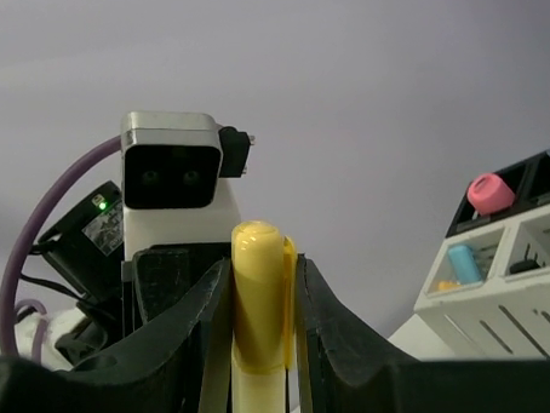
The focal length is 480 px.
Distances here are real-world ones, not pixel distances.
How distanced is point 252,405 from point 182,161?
0.106 m

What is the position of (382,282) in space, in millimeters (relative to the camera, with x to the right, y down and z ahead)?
(168, 120, 747)

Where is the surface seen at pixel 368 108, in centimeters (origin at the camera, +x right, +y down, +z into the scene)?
(13.8, -14.4, 70.2)

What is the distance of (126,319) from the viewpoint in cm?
22.9

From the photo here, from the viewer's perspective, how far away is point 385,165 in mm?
717

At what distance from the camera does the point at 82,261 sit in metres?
0.267

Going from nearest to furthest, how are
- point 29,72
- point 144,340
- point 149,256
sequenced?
point 144,340, point 149,256, point 29,72

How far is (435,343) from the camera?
63.0 centimetres

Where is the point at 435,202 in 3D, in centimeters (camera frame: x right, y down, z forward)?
(24.7, -0.6, 73.1)

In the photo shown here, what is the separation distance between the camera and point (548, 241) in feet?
1.493

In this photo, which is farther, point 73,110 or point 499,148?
point 499,148

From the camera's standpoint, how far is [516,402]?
1.25 inches

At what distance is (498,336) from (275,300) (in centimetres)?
38.1

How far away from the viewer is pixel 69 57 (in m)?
0.657

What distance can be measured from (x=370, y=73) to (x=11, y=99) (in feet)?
1.649

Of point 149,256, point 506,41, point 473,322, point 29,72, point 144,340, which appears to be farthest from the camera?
point 506,41

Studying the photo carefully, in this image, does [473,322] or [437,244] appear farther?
[437,244]

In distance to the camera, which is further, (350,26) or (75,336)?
(350,26)

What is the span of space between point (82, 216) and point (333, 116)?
0.494 meters

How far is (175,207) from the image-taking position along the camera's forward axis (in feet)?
0.742

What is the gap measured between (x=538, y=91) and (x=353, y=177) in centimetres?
31.0

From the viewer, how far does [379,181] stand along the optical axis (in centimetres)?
72.0

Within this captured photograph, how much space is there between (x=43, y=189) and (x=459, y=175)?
2.010 feet
